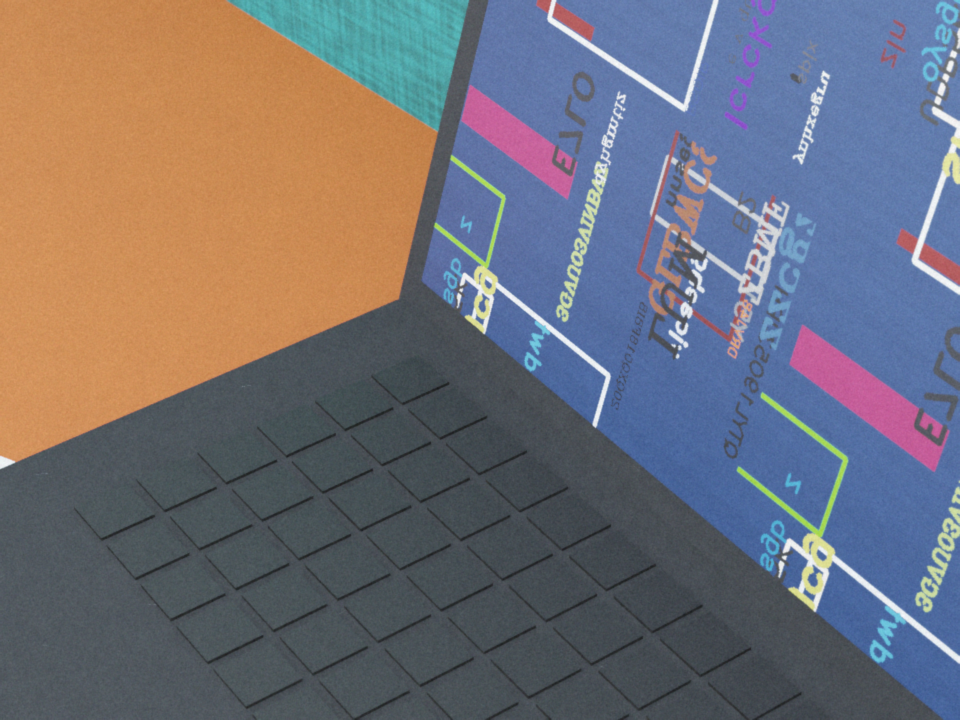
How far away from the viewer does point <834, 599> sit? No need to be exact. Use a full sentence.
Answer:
From where the picture was taken, point <834, 599> is about 57 cm away.
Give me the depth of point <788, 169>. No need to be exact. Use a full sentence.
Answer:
The camera sees point <788, 169> at a depth of 57 cm.
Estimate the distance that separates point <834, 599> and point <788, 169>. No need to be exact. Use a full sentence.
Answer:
A straight line from point <834, 599> to point <788, 169> would be 11 cm long.
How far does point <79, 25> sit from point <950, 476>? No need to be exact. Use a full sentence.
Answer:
The distance from point <950, 476> to point <79, 25> is 44 cm.
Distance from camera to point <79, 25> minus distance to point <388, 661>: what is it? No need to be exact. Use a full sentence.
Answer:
Behind point <388, 661>, at a greater camera distance, sits point <79, 25>, by 28 cm.
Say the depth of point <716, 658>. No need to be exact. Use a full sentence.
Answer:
The distance between the lens and point <716, 658> is 58 cm.
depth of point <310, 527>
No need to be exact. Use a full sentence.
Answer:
The camera is separated from point <310, 527> by 62 cm.
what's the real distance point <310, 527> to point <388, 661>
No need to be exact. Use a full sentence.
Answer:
In the real scene, point <310, 527> and point <388, 661> are separated by 5 cm, point to point.
